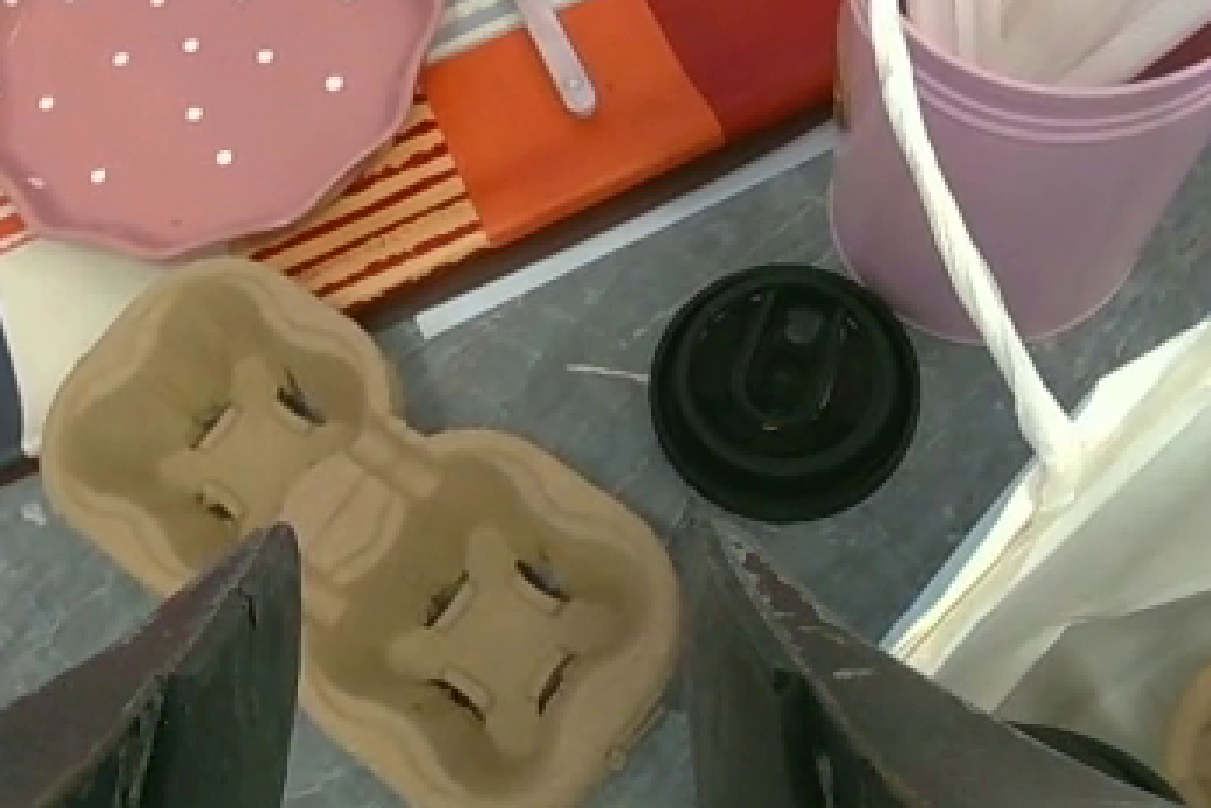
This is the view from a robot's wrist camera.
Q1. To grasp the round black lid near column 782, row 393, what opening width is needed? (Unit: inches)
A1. It's about 3.4 inches across.

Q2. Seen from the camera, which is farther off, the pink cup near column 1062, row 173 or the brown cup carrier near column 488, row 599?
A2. the brown cup carrier

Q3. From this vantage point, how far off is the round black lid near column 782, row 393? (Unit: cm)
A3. Close to 44.7 centimeters.

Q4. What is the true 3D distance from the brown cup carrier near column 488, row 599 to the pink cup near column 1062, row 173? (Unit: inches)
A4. It's about 8.4 inches.

